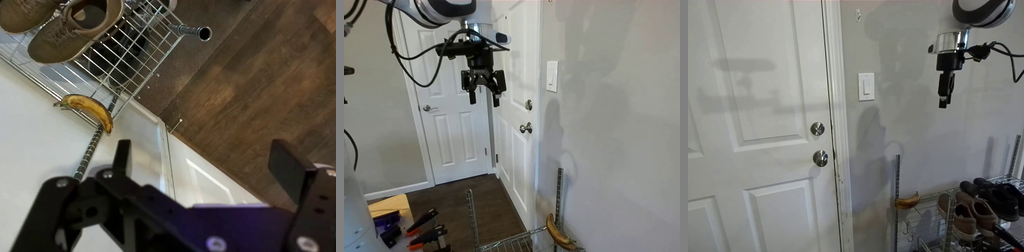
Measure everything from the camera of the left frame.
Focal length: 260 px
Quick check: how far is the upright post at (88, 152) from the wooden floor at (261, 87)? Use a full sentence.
The direct distance between the upright post at (88, 152) and the wooden floor at (261, 87) works out to 112.5 cm.
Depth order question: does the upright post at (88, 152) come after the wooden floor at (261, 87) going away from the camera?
Nope.
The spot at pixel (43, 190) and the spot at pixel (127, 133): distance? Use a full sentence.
In the real scene, the spot at pixel (43, 190) and the spot at pixel (127, 133) are separated by 93.1 cm, point to point.
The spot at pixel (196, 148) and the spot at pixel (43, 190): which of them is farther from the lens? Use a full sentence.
Comparing the spot at pixel (43, 190) and the spot at pixel (196, 148), the more distant object is the spot at pixel (196, 148).
